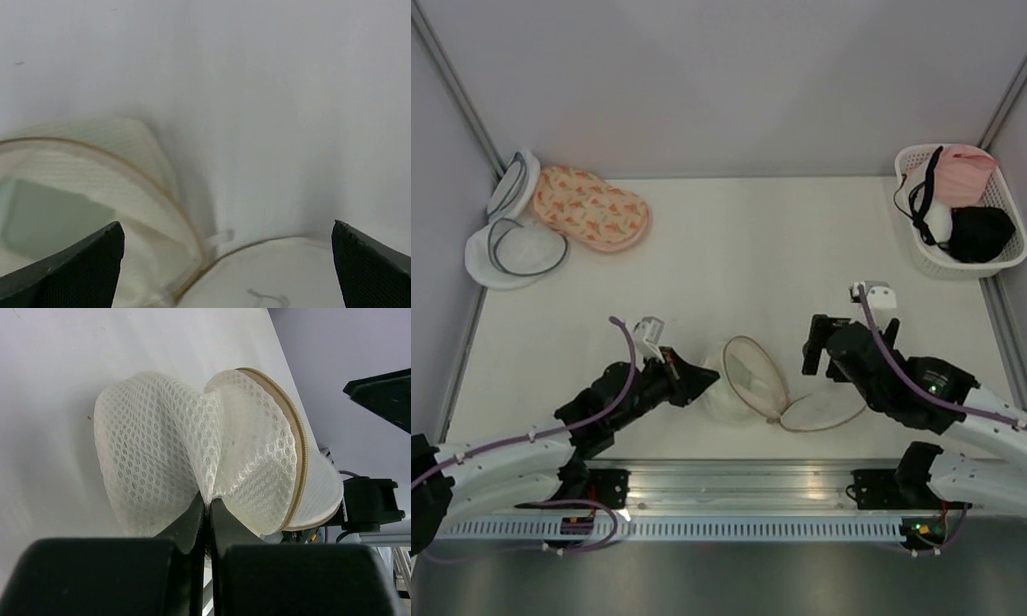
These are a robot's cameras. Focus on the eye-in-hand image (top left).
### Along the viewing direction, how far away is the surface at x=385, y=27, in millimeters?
302 mm

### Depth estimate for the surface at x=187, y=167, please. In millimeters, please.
331 mm

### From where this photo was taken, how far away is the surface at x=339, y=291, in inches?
11.1 in

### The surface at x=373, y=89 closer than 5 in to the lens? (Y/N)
N

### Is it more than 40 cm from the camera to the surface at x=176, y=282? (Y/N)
N

